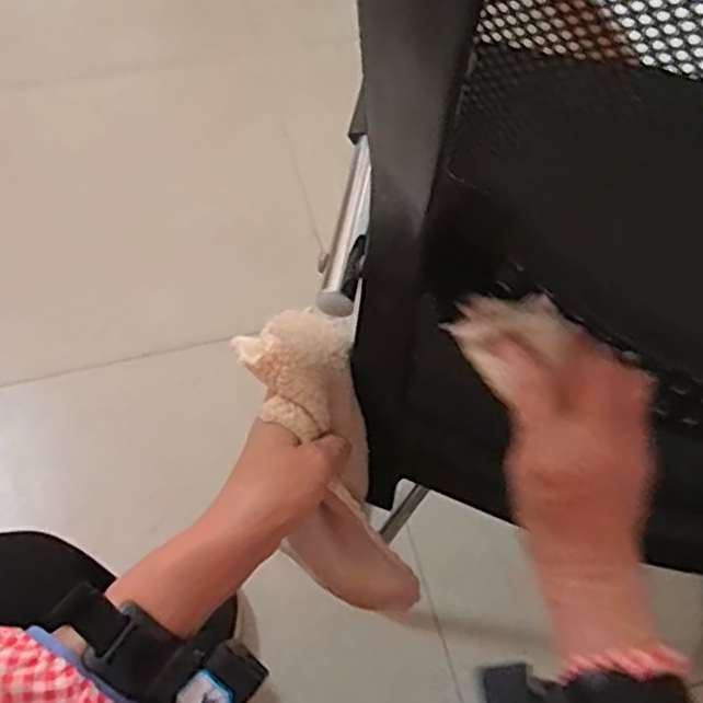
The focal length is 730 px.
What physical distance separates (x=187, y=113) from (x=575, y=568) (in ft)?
3.415

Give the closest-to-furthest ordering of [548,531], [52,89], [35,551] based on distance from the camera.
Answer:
[548,531] < [35,551] < [52,89]

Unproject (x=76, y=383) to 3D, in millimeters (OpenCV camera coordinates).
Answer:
(-403, 47, 1071)

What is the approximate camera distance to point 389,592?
1.626 feet

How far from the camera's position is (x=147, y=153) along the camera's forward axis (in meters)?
1.209

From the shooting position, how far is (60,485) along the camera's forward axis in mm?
1009

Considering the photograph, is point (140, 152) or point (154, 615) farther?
point (140, 152)

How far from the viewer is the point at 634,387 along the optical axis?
38.0 cm

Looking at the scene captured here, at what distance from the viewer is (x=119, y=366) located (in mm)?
1091

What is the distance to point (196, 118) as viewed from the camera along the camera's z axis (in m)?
1.192

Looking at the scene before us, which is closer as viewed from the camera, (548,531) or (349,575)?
(548,531)

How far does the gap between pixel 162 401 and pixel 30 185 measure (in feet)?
1.441

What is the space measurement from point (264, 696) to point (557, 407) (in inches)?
24.09

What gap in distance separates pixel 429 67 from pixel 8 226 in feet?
3.651

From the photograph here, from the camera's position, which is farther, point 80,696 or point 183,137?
point 183,137

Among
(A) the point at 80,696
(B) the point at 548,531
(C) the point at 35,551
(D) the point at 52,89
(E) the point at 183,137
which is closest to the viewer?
(A) the point at 80,696

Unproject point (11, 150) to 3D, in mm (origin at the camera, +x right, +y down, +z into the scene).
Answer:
(-562, -332, 1210)

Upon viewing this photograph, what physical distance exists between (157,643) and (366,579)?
0.157 m

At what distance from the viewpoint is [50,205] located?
1.178m

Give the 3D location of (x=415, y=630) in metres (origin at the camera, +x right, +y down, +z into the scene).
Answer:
(0.080, 0.347, 0.910)

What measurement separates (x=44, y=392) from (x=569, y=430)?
0.879 m

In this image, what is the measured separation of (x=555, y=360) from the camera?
1.222ft

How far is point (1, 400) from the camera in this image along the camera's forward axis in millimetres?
1038
